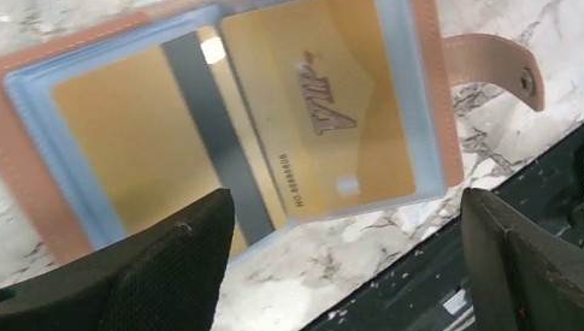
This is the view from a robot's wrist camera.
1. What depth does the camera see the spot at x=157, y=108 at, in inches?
7.0 inches
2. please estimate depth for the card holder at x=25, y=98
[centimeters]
16.4 centimeters
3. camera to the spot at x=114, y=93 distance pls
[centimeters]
17.1 centimeters
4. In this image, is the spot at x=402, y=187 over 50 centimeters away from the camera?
no
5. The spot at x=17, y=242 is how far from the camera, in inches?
7.4 inches
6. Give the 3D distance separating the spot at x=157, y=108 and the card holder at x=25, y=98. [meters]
0.036 meters
